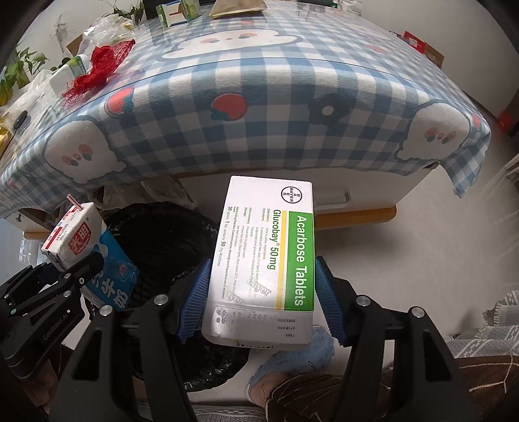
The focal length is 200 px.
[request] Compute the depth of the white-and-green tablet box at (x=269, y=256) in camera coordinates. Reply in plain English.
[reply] The white-and-green tablet box at (x=269, y=256) lies at roughly 11.4 centimeters from the camera.
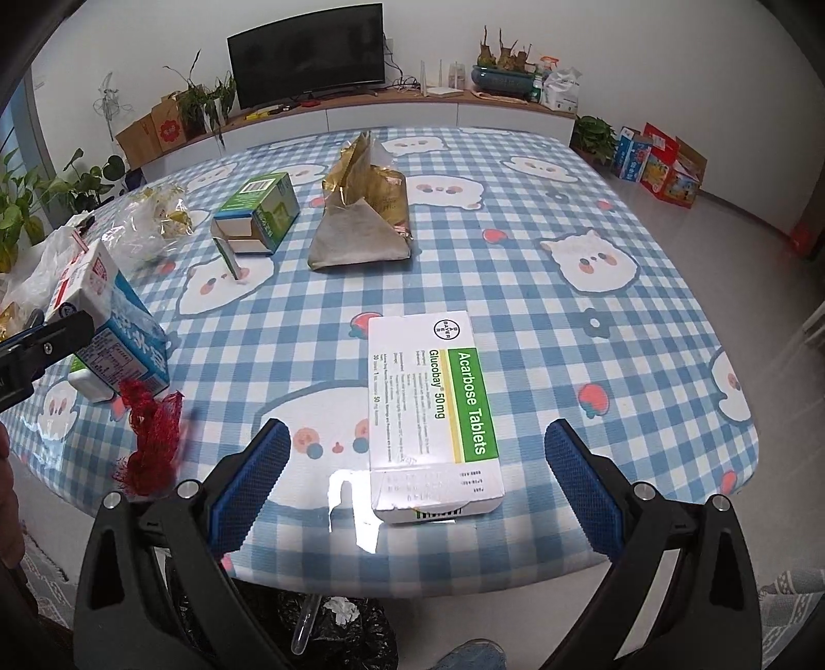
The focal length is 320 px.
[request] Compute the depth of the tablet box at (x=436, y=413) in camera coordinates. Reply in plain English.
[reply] The tablet box at (x=436, y=413) lies at roughly 15.2 centimeters from the camera.
